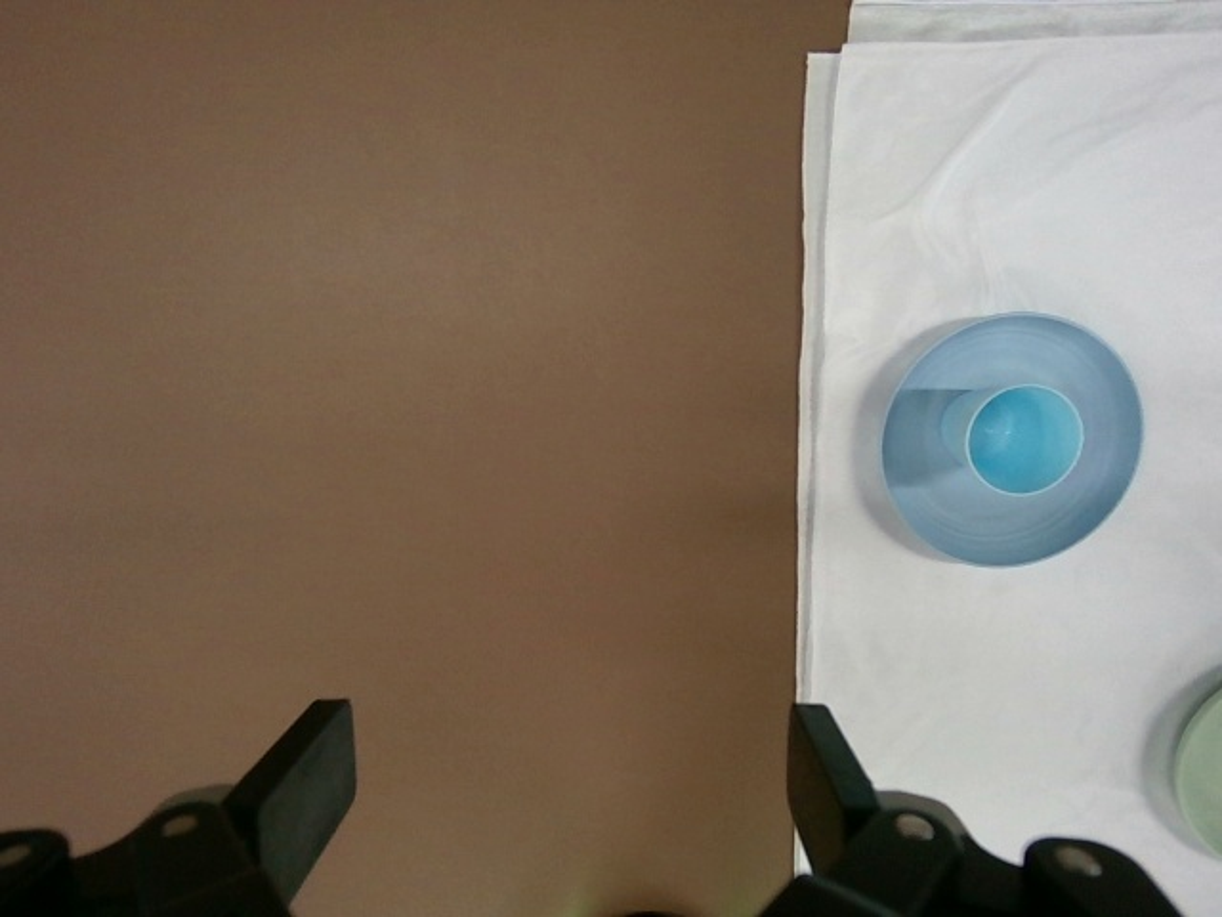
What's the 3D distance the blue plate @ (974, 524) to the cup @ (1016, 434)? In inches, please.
3.2 inches
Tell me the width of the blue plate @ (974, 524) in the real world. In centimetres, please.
19.8 centimetres
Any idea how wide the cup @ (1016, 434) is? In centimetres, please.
9.8 centimetres
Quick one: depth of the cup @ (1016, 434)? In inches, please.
22.2 inches
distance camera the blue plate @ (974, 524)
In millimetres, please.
597 millimetres
